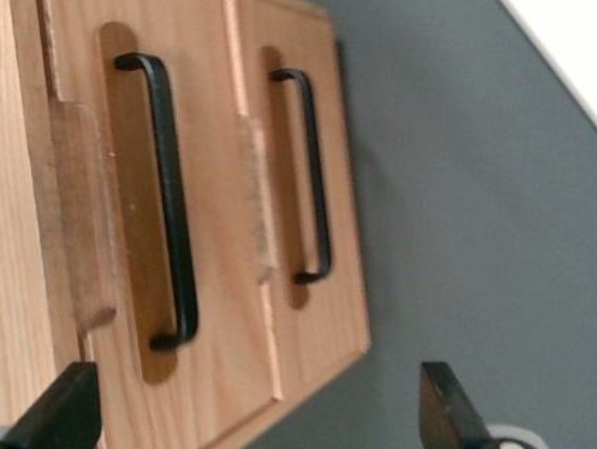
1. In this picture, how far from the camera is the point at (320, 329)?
~45.5 centimetres
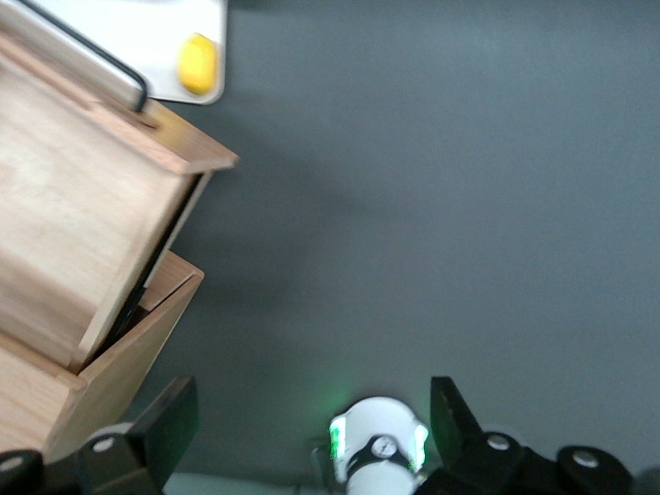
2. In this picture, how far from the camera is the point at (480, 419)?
~77.5 centimetres
